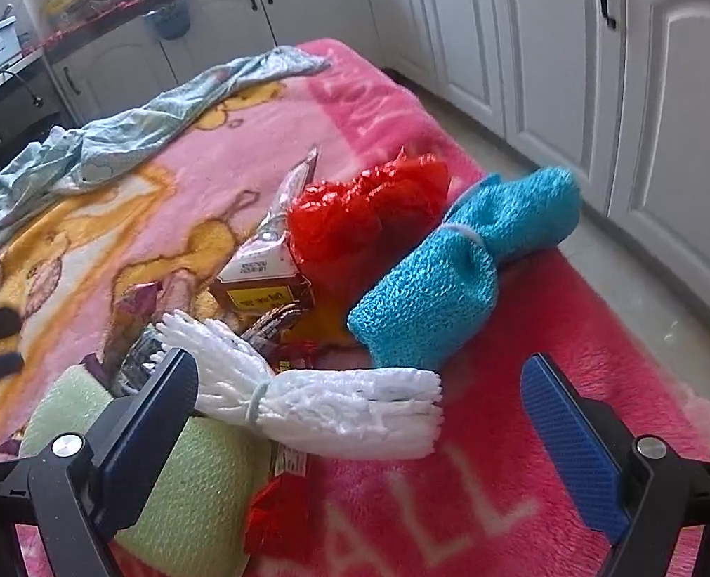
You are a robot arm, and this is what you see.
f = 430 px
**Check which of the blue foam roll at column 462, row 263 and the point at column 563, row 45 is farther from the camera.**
point at column 563, row 45

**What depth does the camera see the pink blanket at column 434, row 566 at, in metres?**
0.146

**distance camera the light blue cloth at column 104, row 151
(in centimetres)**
46.3

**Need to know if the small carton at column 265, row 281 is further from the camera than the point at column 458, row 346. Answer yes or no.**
Yes

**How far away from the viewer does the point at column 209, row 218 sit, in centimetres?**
34.3

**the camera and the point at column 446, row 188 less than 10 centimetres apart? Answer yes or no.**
No

